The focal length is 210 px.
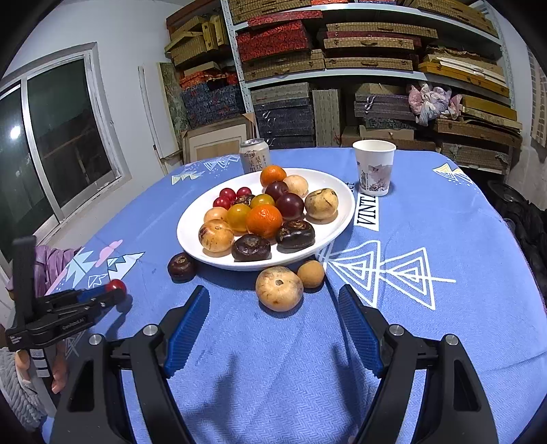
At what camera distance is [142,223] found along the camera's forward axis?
0.410 meters

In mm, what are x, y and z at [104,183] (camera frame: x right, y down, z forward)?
(-1169, -345, 1063)

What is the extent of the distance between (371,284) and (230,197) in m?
0.255

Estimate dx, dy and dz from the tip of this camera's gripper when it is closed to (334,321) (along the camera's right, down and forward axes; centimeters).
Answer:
(5.3, 4.3, 4.3)

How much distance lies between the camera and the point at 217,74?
54.56 inches

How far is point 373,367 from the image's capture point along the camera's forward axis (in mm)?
63

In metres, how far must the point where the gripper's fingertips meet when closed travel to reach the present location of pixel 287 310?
0.074

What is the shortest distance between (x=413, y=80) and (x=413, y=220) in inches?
49.09

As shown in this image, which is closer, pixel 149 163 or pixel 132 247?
pixel 132 247

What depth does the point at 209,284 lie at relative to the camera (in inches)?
9.23

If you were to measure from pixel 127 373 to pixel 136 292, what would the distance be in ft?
0.408

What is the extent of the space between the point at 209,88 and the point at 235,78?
220mm

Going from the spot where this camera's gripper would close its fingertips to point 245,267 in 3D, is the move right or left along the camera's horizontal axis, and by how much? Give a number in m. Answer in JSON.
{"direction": "left", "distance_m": 0.029}

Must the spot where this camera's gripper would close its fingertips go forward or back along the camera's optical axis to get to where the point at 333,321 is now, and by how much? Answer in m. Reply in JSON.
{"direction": "forward", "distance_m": 0.044}

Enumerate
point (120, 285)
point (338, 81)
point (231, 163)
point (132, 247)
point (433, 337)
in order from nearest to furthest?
point (433, 337) → point (120, 285) → point (132, 247) → point (231, 163) → point (338, 81)

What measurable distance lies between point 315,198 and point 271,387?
0.719 feet

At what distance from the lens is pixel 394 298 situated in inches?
6.77

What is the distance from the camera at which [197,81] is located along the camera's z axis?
50.37 inches

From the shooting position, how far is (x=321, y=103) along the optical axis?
3.638ft

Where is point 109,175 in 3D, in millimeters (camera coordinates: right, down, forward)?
(-1151, -403, 1095)

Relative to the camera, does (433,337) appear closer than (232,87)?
Yes

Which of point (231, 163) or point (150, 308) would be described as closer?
point (150, 308)

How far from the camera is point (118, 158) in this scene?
3.617 feet

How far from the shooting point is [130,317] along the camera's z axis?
0.206 metres

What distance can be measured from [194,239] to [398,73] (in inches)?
52.08

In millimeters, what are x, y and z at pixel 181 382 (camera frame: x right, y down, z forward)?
(-84, 133, 140)

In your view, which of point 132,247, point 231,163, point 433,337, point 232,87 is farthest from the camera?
point 232,87
